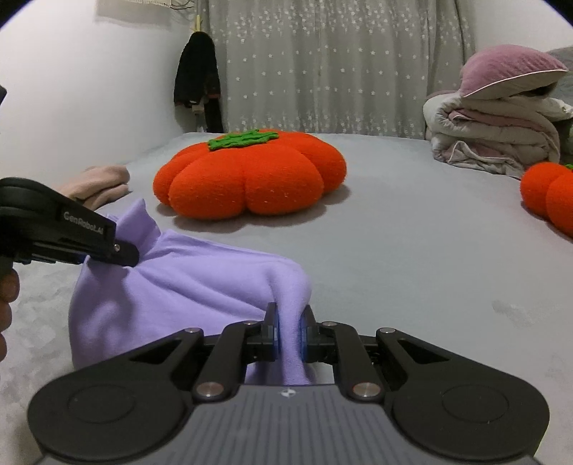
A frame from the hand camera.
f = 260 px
1. What's the depth to the spot at pixel (326,60) (millimetres)?
1792mm.
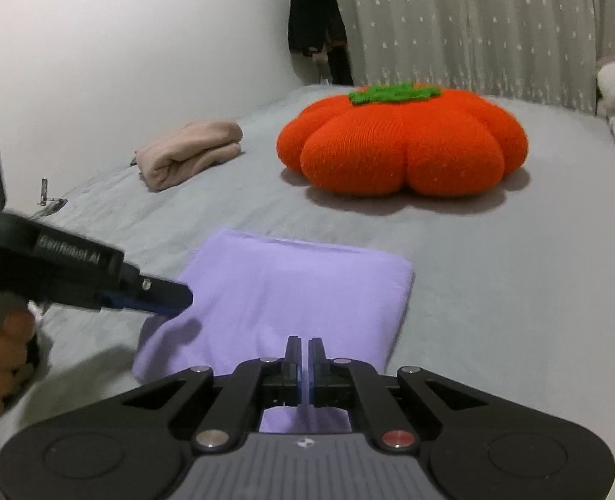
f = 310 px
2. What's the depth to the spot at pixel (364,176) (millimetres)?
340mm.
